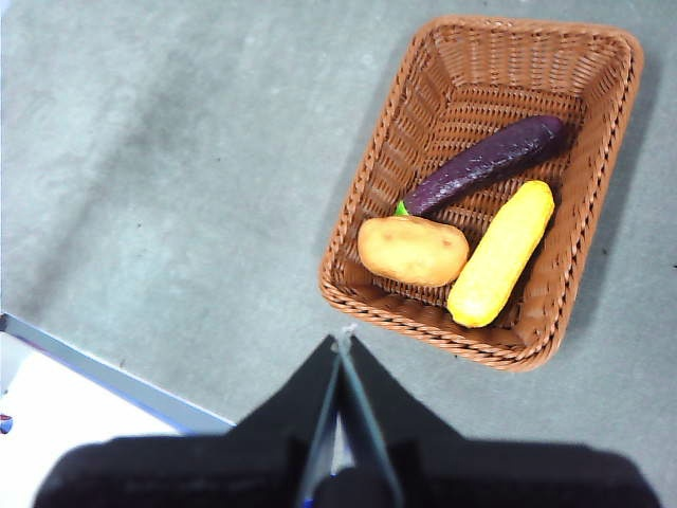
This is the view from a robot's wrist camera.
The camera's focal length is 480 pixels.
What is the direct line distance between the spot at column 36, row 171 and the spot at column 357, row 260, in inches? Roughly 19.0 in.
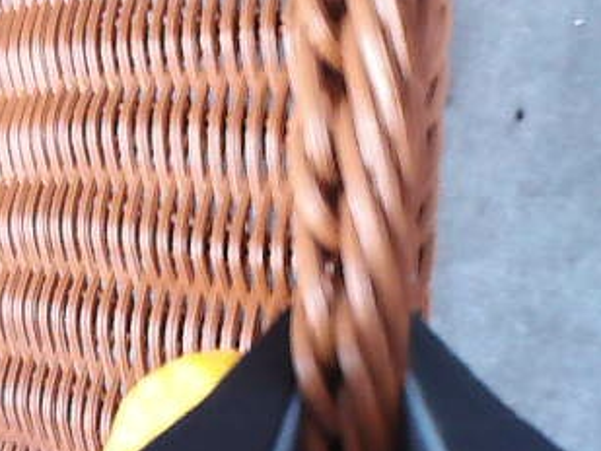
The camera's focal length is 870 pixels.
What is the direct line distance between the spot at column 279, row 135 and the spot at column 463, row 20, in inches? Roughly 4.2 in.
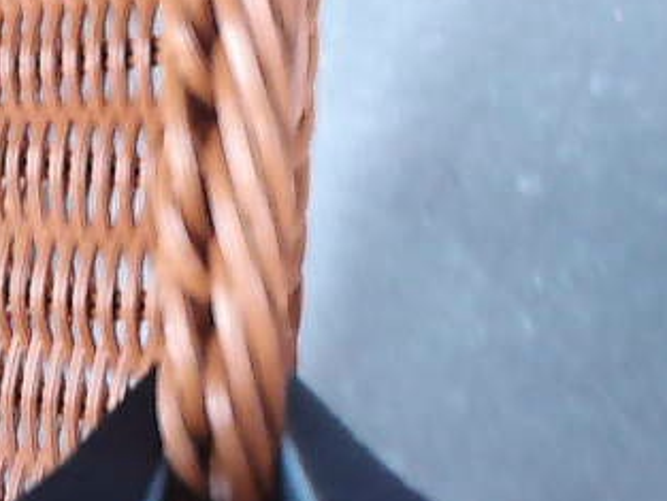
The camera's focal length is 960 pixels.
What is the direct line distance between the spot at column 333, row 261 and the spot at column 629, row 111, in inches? Roughly 7.6 in.
